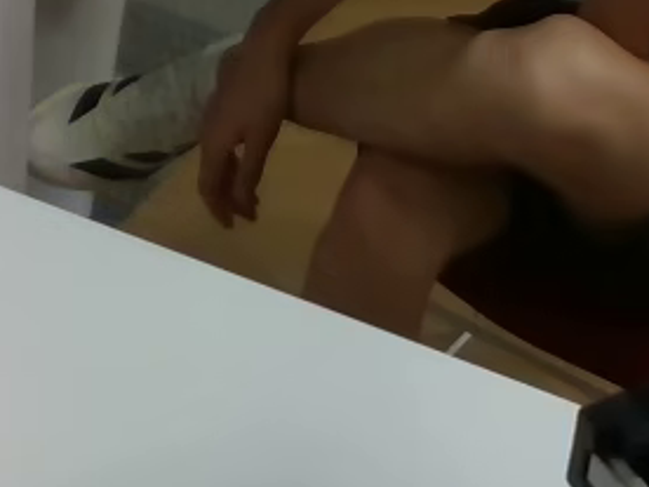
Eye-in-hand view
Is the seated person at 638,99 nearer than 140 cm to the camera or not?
yes

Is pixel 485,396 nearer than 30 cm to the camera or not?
no

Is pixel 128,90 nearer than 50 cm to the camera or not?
no

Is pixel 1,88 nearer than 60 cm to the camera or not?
no

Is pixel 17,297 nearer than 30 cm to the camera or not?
no

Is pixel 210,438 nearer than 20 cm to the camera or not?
no

